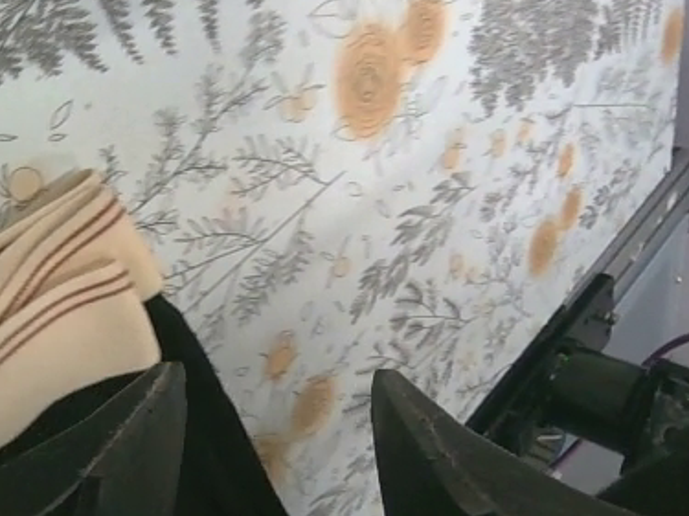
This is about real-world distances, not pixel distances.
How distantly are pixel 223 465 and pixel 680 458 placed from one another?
0.148m

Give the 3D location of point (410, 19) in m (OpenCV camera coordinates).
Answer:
(0.027, -0.100, 0.310)

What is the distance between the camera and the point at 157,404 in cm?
11.7

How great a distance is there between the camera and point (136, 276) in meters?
0.194

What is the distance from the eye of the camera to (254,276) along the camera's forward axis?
0.271m

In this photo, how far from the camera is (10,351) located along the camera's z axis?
0.561 feet

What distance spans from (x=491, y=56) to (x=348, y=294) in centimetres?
14.5

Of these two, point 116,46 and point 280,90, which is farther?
point 280,90

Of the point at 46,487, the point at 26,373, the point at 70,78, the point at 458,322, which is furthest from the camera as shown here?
the point at 458,322

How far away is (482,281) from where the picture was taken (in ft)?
1.377

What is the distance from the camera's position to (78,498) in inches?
3.02

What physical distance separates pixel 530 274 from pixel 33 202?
1.124 ft

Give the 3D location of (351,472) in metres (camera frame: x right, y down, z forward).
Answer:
(0.003, 0.108, 0.359)

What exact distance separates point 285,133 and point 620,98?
0.329 metres

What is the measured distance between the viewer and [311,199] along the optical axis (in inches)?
11.30

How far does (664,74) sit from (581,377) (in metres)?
0.245

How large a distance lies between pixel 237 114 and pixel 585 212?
1.108 ft

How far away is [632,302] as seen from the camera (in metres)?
0.651

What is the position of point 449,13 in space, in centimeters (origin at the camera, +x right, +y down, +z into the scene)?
(4.6, -10.9, 33.2)

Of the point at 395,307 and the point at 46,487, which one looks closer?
the point at 46,487

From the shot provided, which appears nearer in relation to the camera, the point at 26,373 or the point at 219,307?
the point at 26,373

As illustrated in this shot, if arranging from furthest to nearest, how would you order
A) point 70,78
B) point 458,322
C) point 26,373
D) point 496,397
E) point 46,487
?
point 496,397 > point 458,322 > point 70,78 > point 26,373 > point 46,487

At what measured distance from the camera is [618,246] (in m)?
0.588
